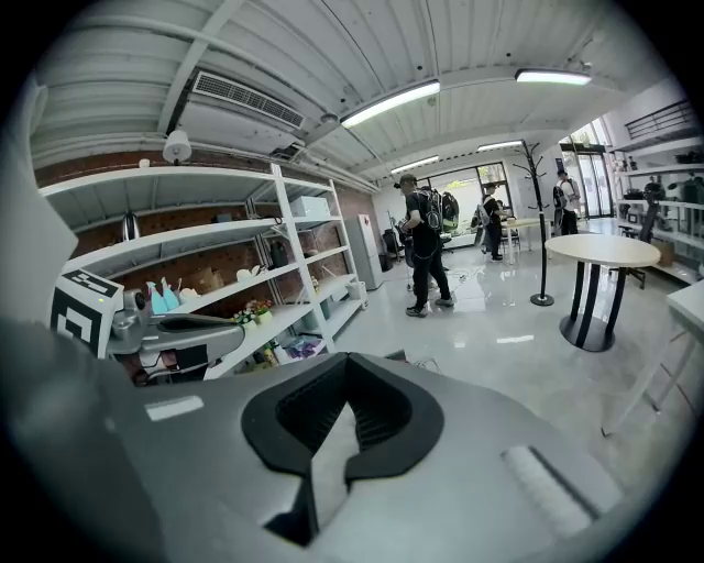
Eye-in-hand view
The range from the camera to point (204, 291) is 1.07 m.
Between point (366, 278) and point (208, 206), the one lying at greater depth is point (366, 278).
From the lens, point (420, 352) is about 1.33 m away.
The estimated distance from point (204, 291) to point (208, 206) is 0.88 m.
